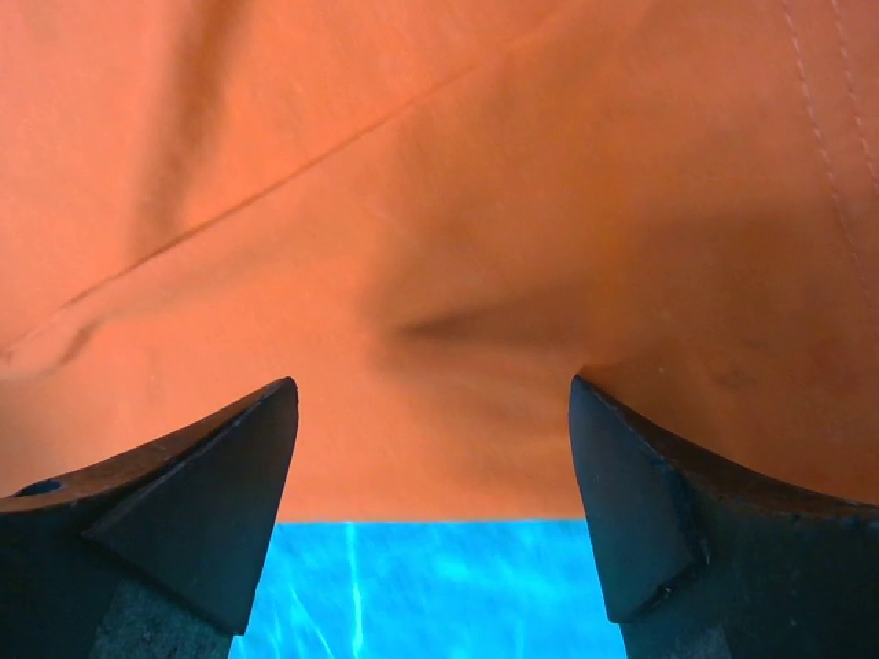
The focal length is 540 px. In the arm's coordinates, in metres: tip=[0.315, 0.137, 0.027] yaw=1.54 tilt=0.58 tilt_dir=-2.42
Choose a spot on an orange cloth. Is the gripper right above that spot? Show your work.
Orange cloth: pixel (426, 209)
Going straight down, the gripper lands at: (455, 366)
Offset right in the image ≈ -0.007 m
Offset up in the image ≈ 0.047 m
Image right, in the arm's axes = (cos(yaw), sin(yaw)) = (cos(1.54), sin(1.54)) = (0.031, 1.000)
Image up, in the arm's axes = (-sin(yaw), cos(yaw)) = (-1.000, 0.031)
Move = offset right × image right + offset up × image up = -0.007 × (0.031, 1.000) + 0.047 × (-1.000, 0.031) = (-0.047, -0.006) m
Goal = tip + move = (0.315, 0.137) + (-0.047, -0.006) = (0.268, 0.131) m
Length of the move = √((-0.047)² + (-0.006)²) = 0.047 m
Lined up (within 0.02 m)? 0.047 ≥ 0.02, so no
